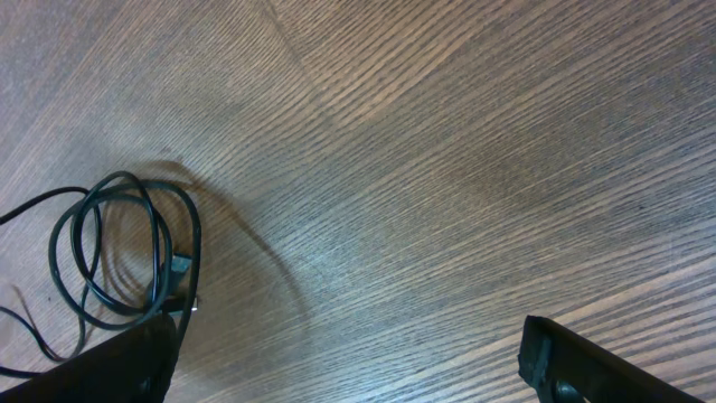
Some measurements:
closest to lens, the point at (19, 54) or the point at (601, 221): The point at (601, 221).
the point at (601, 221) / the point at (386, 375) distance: 127 millimetres.
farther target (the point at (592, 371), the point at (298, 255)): The point at (298, 255).
